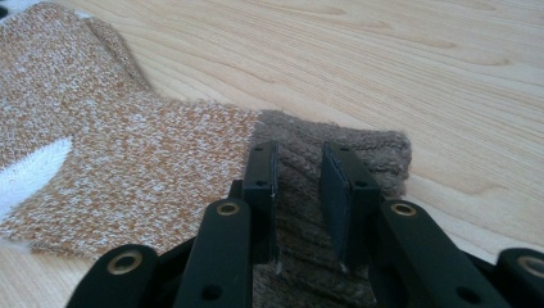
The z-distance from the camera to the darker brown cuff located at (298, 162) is 4 inches.
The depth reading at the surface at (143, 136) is 6 inches.
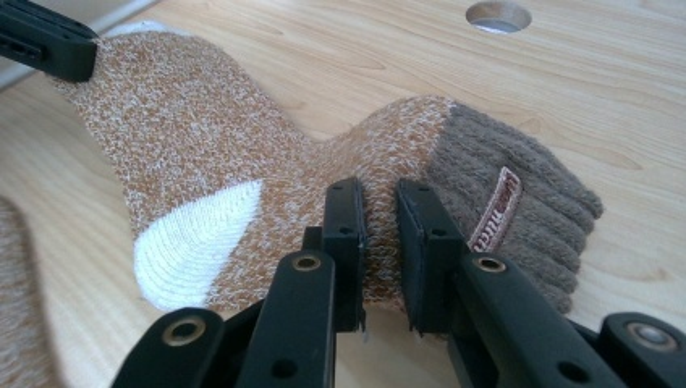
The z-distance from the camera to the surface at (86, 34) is 7 inches.
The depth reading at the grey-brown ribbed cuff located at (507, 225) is 4 inches.
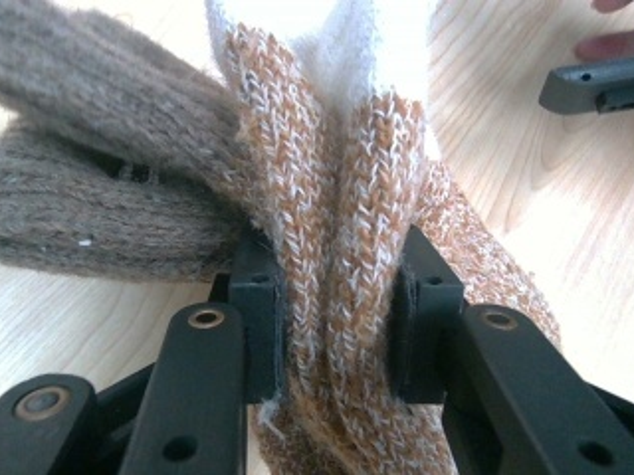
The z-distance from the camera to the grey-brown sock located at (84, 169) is 4 inches.
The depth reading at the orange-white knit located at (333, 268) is 3 inches.
